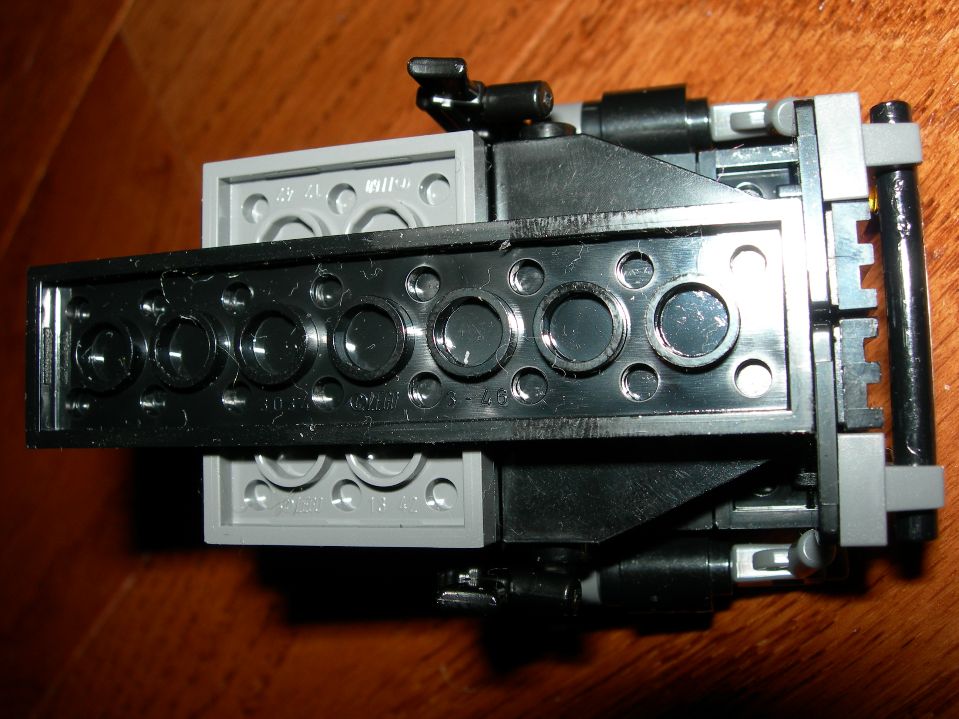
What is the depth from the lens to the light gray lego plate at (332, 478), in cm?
8.5
